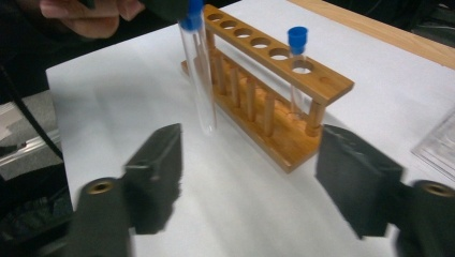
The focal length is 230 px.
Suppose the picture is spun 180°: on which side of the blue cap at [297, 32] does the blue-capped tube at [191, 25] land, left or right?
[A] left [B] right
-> B
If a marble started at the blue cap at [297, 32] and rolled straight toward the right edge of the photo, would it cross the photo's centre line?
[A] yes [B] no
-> B
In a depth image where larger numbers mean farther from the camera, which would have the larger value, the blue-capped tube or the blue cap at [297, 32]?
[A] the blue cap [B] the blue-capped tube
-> A
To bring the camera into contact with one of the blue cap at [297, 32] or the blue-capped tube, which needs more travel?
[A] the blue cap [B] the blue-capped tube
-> A
